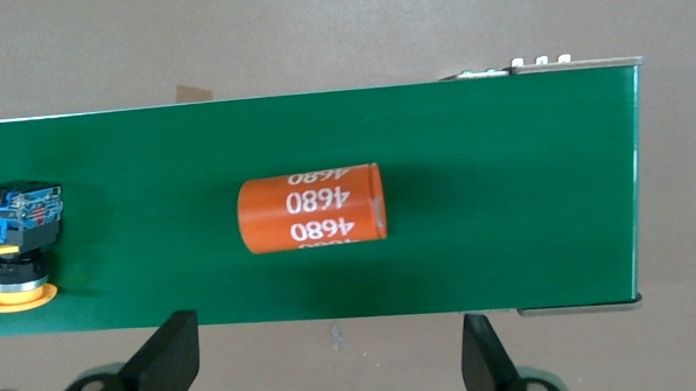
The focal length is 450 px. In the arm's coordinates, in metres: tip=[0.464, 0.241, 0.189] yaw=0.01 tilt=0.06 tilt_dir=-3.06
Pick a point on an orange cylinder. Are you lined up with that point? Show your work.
Orange cylinder: pixel (327, 207)
Going straight down, the gripper lands at: (364, 207)
Offset right in the image ≈ -0.013 m
Offset up in the image ≈ 0.026 m
Image right, in the arm's axes = (cos(yaw), sin(yaw)) = (cos(0.01), sin(0.01)) = (1.000, 0.010)
Image up, in the arm's axes = (-sin(yaw), cos(yaw)) = (-0.010, 1.000)
Move = offset right · image right + offset up · image up = -0.013 · (1.000, 0.010) + 0.026 · (-0.010, 1.000) = (-0.013, 0.026) m
New position = tip + move = (0.464, 0.241) + (-0.013, 0.026) = (0.451, 0.267) m
Length of the move = √((-0.013)² + 0.026²) = 0.029 m
Lined up (within 0.02 m)? 0.029 ≥ 0.02, so no
